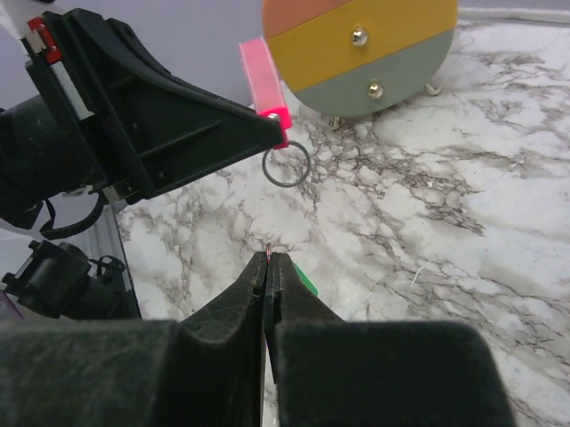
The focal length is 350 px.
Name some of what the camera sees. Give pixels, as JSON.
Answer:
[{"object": "pink-red key", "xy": [269, 250]}, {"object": "green key", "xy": [307, 283]}, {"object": "keyring", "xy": [285, 164]}]

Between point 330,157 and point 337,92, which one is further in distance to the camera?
point 330,157

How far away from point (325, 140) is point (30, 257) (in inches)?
17.00

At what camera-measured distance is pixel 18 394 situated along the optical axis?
0.101 ft

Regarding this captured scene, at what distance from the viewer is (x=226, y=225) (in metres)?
0.539

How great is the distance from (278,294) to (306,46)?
1.386ft

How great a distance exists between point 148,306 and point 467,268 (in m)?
0.420

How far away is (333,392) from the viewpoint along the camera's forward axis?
0.031 meters

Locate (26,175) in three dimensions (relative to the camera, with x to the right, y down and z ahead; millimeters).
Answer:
(-152, -23, 202)

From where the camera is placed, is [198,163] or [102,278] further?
[102,278]

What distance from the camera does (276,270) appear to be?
11.8 centimetres

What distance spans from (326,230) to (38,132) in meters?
0.320

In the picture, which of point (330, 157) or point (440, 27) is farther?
point (330, 157)

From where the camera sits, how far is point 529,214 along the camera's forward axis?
339 millimetres

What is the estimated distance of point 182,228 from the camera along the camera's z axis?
58.9cm

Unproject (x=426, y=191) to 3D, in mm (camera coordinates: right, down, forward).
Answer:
(164, -28, 410)

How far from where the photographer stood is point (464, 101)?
47.2 cm

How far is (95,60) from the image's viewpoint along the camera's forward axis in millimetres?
179
